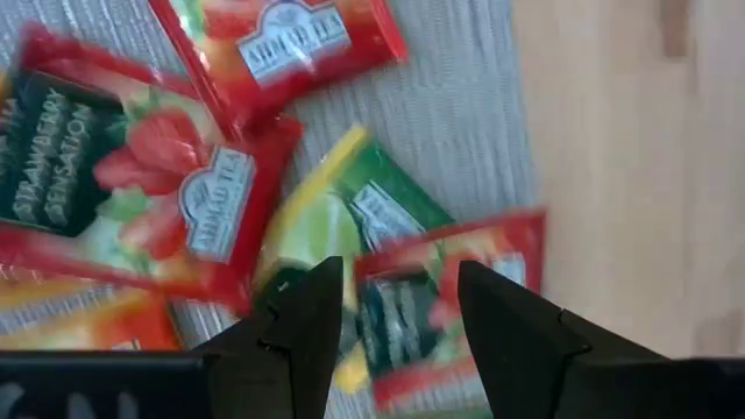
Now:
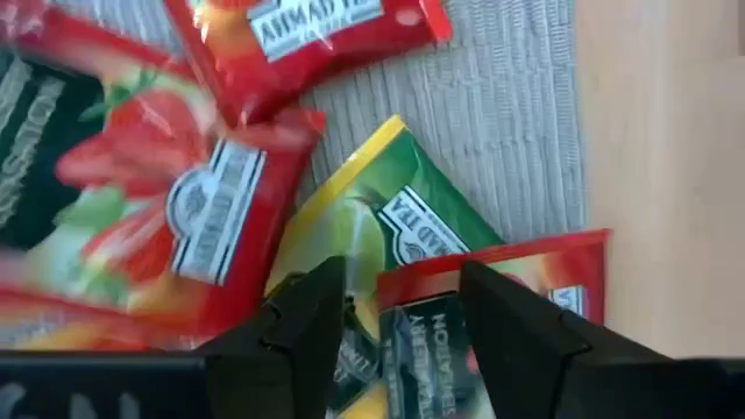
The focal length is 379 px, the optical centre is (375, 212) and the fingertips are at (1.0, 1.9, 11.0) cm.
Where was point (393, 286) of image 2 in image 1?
[369, 266]
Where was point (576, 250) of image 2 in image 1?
[519, 228]
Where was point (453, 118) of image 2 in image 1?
[410, 118]
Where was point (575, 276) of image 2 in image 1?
[518, 248]
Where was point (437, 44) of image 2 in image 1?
[396, 61]
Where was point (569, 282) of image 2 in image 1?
[512, 253]
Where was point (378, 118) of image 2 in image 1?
[349, 122]
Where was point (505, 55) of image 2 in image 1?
[454, 66]
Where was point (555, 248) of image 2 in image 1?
[501, 227]
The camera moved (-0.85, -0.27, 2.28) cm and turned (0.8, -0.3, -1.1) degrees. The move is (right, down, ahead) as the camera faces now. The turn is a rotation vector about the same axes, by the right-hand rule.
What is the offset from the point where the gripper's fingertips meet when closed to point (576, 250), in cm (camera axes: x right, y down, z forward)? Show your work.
In image 1: (519, 228)
Lens distortion: small
With the camera's turn undone = (519, 228) rotated by (-0.8, 0.3, 1.1) degrees = (521, 236)
Parallax in x = 521 - 576 = -55 px
Pixels from centre = 521 - 375 = 146 px
Depth = (focal length × move right - pixels from centre × move ahead) / parallax = (379 × (-0.85) - 146 × 2.28) / (-55) = (-322.15 - 332.88) / (-55) = -655.03 / (-55) = 11.9 cm
Right of the camera = (x - centre x) × depth / focal length = (576 - 375) × 11.9 / 379 = 6.3 cm
Down from the camera = (y - centre y) × depth / focal length = (250 - 212) × 11.9 / 379 = 1.2 cm
Offset = (right, down, depth) - fingertips = (6.3, 1.2, 11.9) - (1.0, 1.9, 11.0) = (5.3, -0.7, 0.9) cm
Would closing now pinch that exact spot? no
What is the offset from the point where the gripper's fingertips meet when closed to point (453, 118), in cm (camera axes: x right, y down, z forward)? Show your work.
In image 1: (410, 118)
Lens distortion: small
With the camera's turn undone = (410, 118) rotated by (-0.8, 0.3, 1.1) degrees = (414, 124)
Parallax in x = 414 - 453 = -39 px
Pixels from centre = 414 - 375 = 39 px
Depth = (focal length × move right - pixels from centre × move ahead) / parallax = (379 × (-0.85) - 39 × 2.28) / (-39) = (-322.15 - 88.92) / (-39) = -411.07 / (-39) = 10.5 cm
Right of the camera = (x - centre x) × depth / focal length = (453 - 375) × 10.5 / 379 = 2.2 cm
Down from the camera = (y - centre y) × depth / focal length = (118 - 212) × 10.5 / 379 = -2.6 cm
Offset = (right, down, depth) - fingertips = (2.2, -2.6, 10.5) - (1.0, 1.9, 11.0) = (1.2, -4.5, -0.5) cm
Would closing now pinch that exact spot? no
